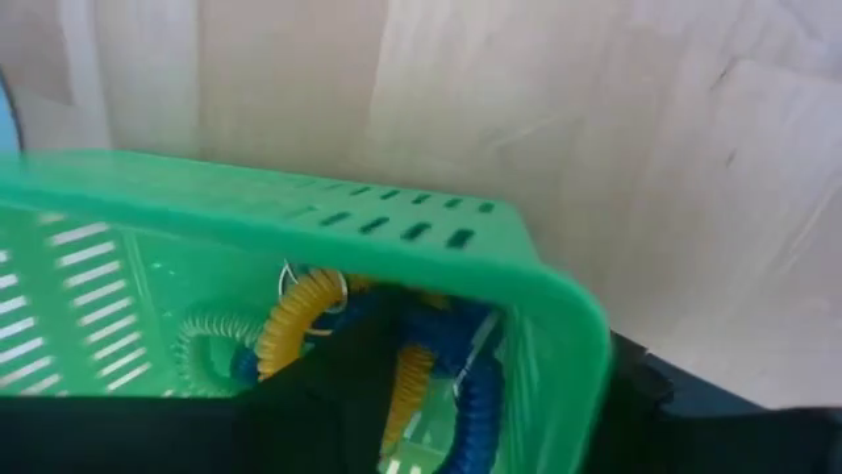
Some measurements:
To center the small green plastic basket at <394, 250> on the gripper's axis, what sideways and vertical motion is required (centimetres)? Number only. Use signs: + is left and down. [1.4, -3.6]
